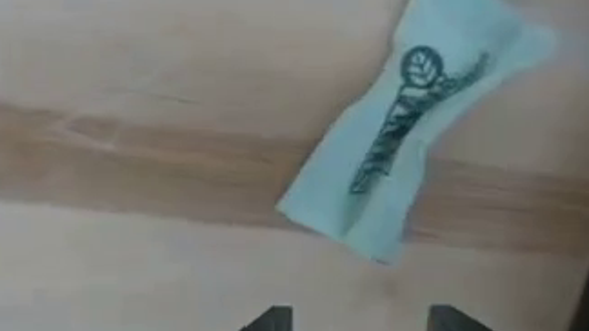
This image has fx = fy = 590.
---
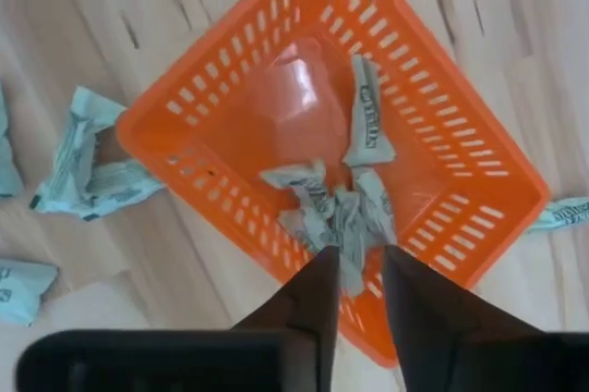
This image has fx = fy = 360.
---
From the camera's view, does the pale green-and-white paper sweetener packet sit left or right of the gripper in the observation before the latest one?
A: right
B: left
A: right
